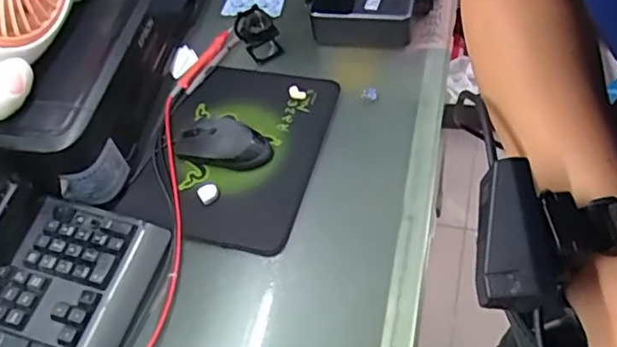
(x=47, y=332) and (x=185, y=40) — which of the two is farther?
(x=185, y=40)

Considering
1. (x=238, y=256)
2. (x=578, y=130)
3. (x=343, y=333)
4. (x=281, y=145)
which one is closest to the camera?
(x=578, y=130)

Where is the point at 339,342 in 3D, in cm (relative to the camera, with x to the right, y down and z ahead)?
(2.9, 15.6, 54.1)

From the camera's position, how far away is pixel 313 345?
0.538 metres

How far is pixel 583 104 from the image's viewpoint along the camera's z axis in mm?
301

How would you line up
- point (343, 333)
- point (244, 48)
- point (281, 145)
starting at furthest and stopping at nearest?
point (244, 48), point (281, 145), point (343, 333)

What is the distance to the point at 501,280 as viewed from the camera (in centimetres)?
26.5

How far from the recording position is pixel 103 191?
0.632m

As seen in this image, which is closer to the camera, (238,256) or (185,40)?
(238,256)

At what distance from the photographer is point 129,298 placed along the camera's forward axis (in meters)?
0.574

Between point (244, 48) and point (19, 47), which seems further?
point (244, 48)

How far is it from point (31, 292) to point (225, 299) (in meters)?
0.190

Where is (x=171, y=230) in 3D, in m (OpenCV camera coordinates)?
(-0.147, 0.061, 0.619)

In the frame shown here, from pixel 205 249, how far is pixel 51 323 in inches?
6.39

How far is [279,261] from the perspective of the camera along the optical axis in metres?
0.596

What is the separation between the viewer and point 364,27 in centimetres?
73.1

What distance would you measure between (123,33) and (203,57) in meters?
0.141

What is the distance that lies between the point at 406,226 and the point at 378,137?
4.88 inches

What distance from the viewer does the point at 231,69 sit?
30.18 inches

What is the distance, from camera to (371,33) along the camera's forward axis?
0.737m

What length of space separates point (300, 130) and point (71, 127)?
10.07 inches

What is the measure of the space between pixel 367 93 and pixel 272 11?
8.98 inches

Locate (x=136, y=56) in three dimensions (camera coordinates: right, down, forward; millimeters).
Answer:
(-202, -138, 673)
